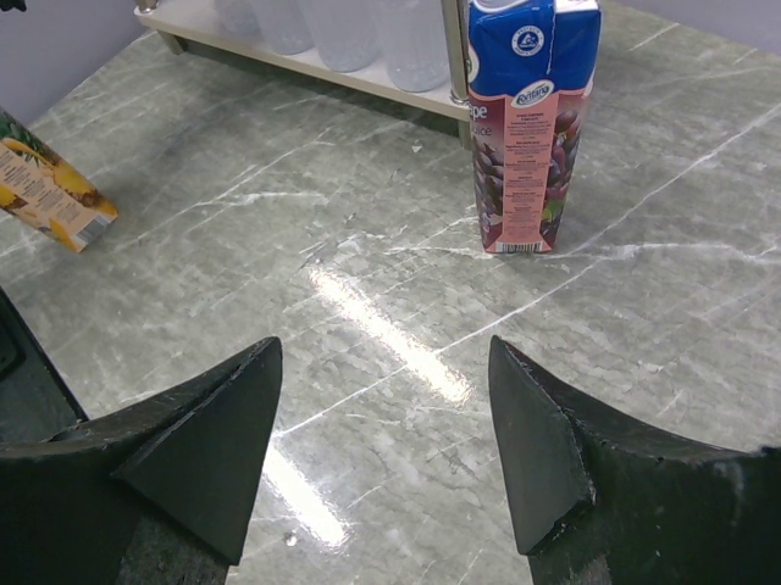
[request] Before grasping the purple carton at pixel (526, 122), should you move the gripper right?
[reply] Yep
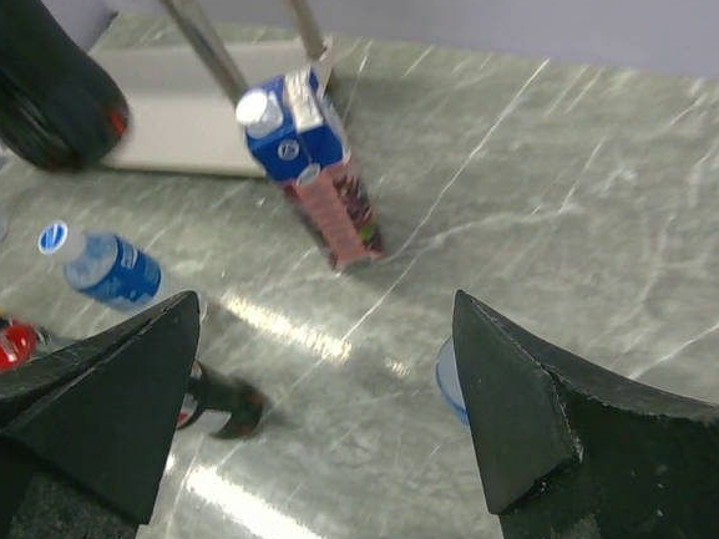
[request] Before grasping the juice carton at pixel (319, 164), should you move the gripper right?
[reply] Nope
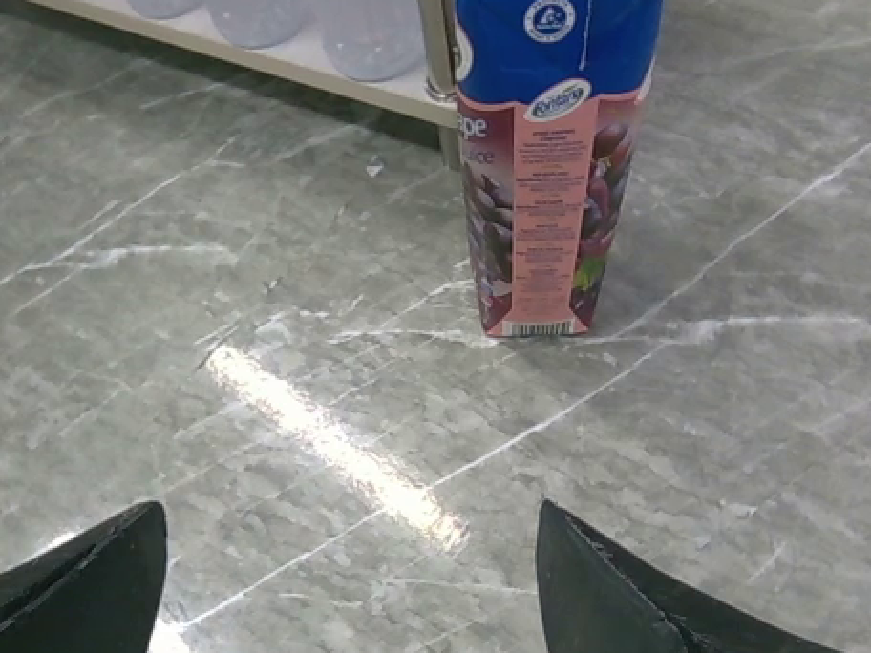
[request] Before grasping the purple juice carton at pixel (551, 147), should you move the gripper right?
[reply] Yep
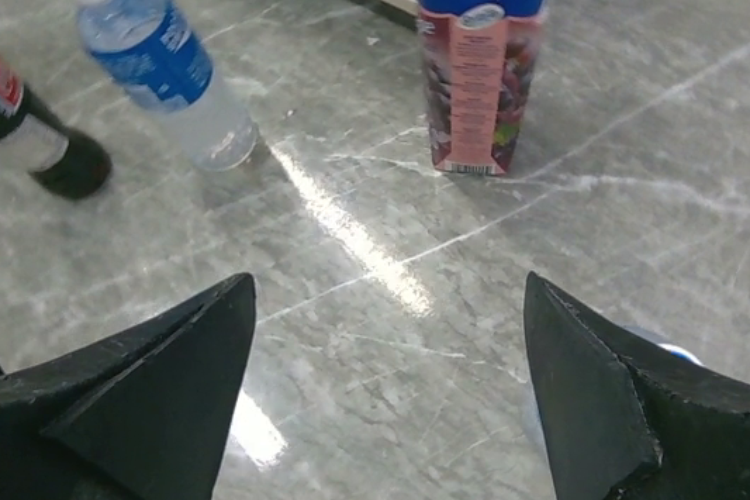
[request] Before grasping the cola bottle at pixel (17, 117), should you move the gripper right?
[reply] Nope
